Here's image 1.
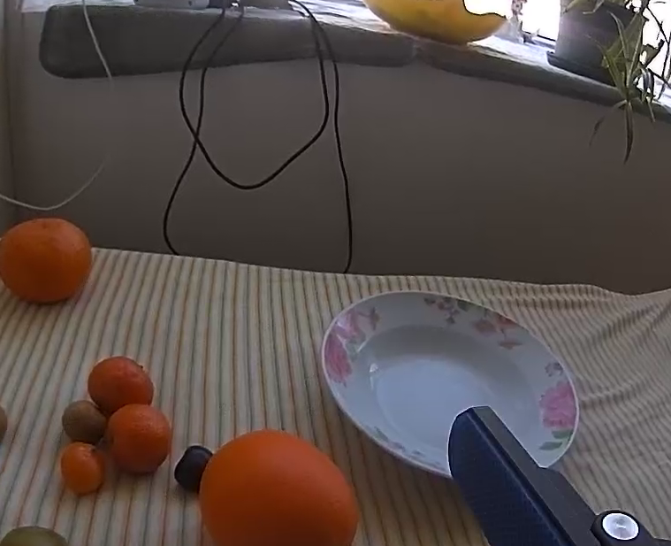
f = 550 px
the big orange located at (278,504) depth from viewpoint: 20.2 cm
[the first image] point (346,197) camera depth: 64.4 cm
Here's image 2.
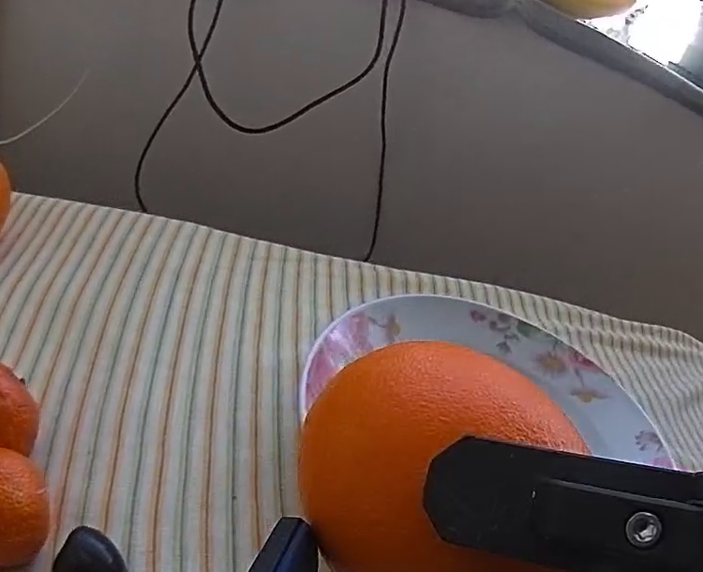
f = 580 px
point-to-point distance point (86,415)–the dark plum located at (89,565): 7.5 cm
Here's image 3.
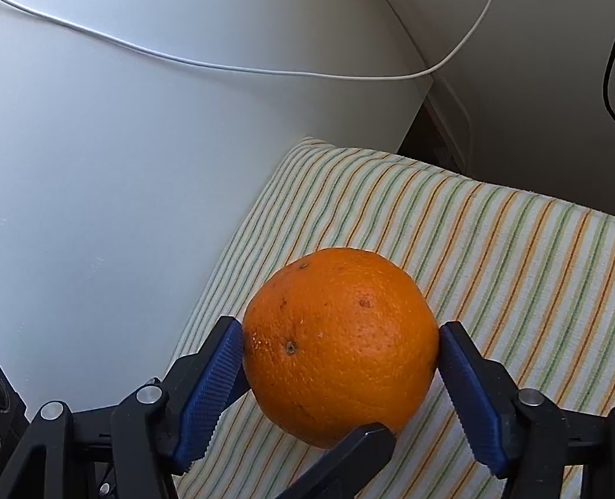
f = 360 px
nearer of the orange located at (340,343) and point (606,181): the orange located at (340,343)
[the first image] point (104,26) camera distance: 49.8 cm
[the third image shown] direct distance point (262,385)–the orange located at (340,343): 3.0 cm
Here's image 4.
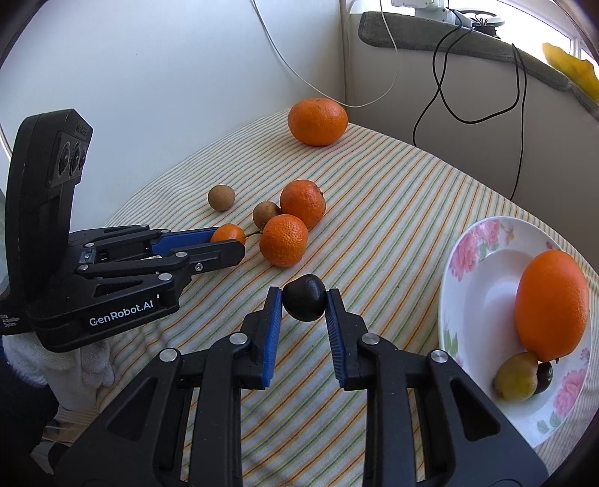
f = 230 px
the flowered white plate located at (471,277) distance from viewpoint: 12.1 cm
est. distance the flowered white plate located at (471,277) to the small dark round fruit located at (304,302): 11.2 cm
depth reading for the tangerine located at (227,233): 15.8 cm
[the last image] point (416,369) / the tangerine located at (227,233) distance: 14.1 cm
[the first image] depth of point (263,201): 62.7 cm
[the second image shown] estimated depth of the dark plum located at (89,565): 14.5 cm
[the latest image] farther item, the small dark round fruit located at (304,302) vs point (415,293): point (415,293)
